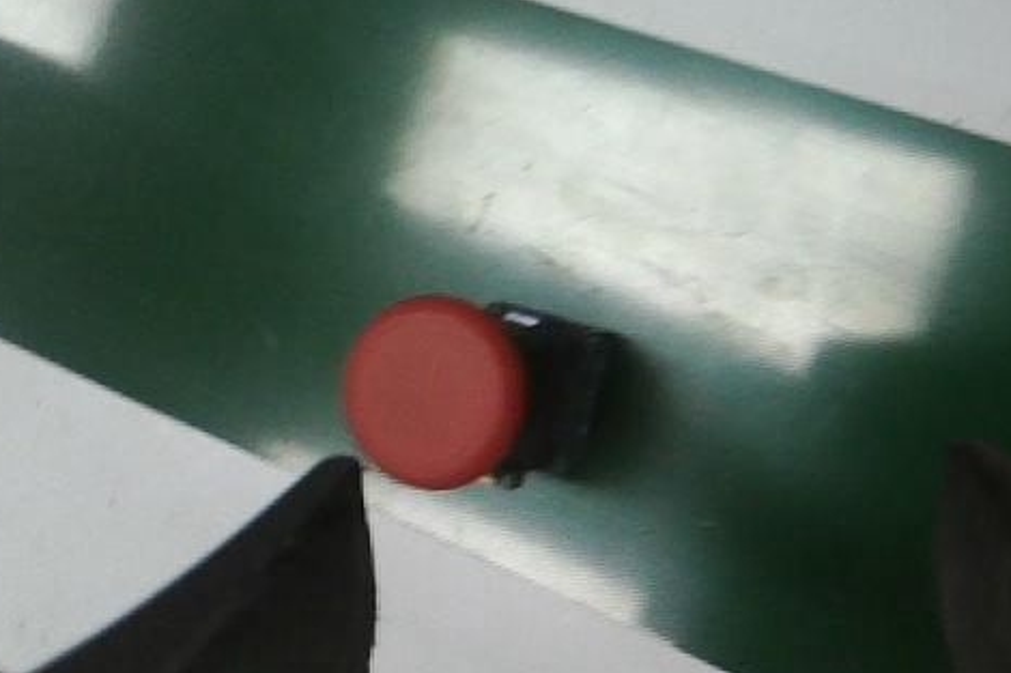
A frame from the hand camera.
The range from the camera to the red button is 201 mm.
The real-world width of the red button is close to 36 mm.
